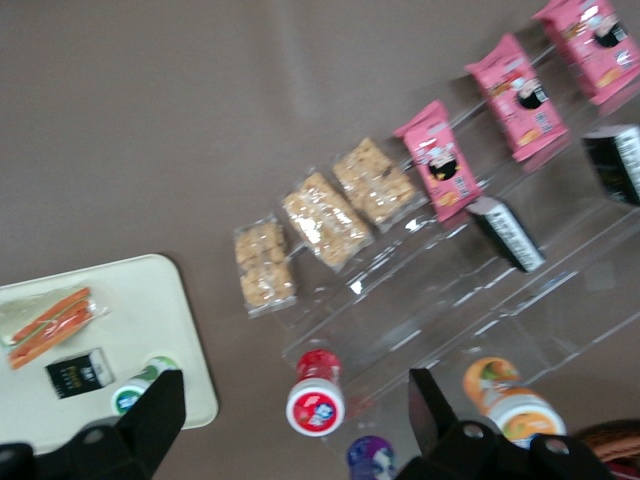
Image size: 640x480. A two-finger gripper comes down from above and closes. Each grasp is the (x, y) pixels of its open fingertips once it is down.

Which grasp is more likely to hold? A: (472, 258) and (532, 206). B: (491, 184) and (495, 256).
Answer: A

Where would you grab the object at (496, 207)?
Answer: [[480, 247], [523, 217]]

